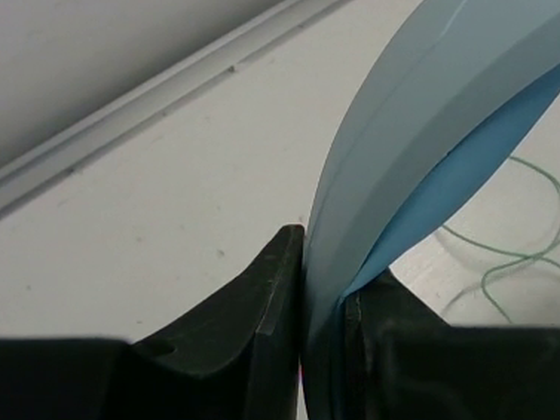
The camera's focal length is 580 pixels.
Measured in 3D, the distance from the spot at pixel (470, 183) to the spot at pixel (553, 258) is 576 millimeters.
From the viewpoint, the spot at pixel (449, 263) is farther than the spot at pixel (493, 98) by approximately 520 millimeters.
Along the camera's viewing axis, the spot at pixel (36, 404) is 35 millimeters out.
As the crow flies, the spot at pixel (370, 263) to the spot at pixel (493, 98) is 35 millimeters.
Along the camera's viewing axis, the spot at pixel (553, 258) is 608 millimeters out.
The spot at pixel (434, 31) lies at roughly 89 millimeters from the camera.
